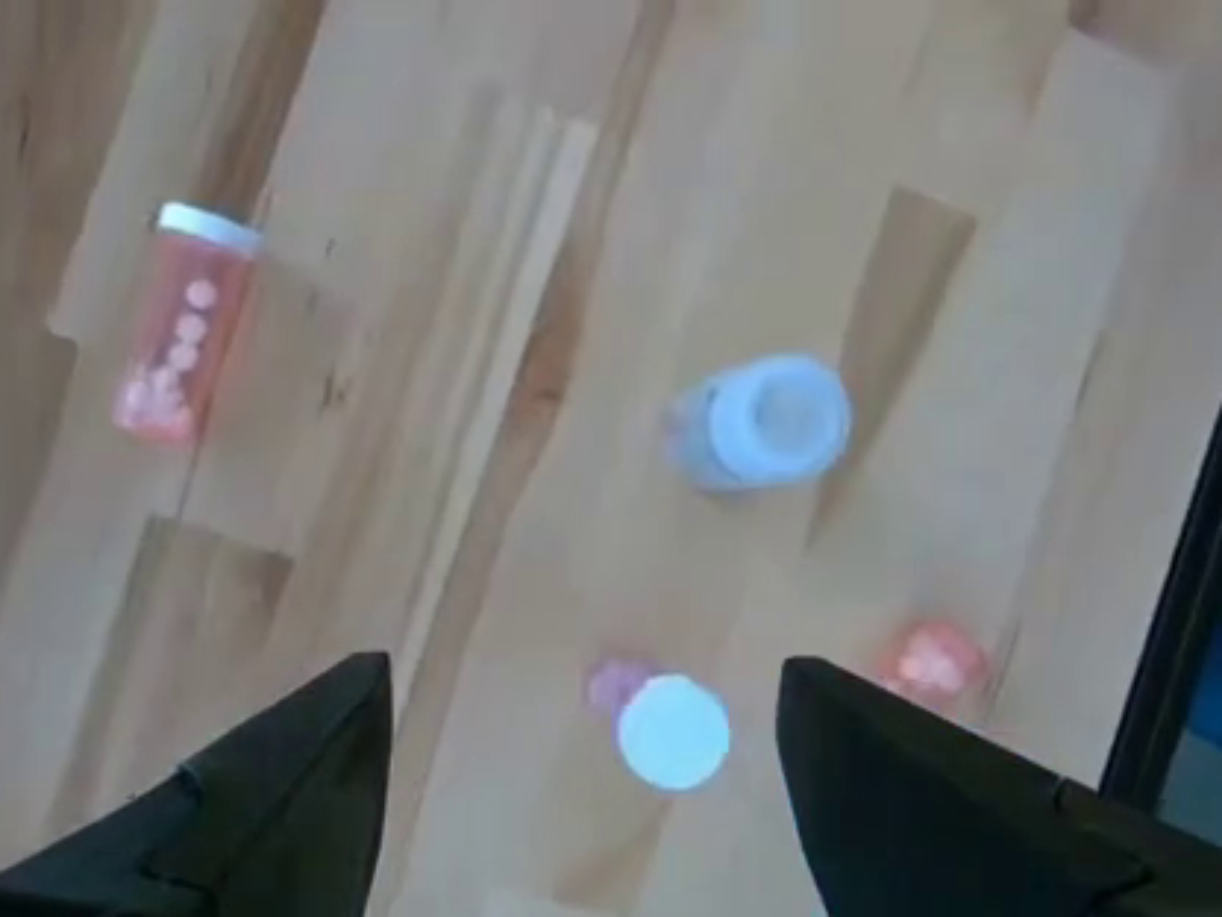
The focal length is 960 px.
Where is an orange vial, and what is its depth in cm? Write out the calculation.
Location: (207, 248)
Edge pixels: (153, 442), (214, 214)
Size in the image = sqrt((214 - 153)^2 + (442 - 214)^2) = 236 px
Actual size: about 6.5 cm
Distance from the camera = focal length * actual size / size in the image = 960 * 6.5 / 236 = 26.4 cm
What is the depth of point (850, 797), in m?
0.090
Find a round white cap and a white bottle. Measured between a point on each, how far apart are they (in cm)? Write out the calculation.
Round white cap: at (671, 724), depth: about 23.5 cm
White bottle: at (762, 421), depth: about 23.3 cm
Difference across the image: about 7.8 cm
Depth difference = 23.5 - 23.3 = 0.2 cm
Total distance = sqrt(difference across the image^2 + depth difference^2) = sqrt(7.8^2 + 0.2^2) = 7.8 cm
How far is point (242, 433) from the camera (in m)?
0.280
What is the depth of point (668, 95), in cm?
29.3
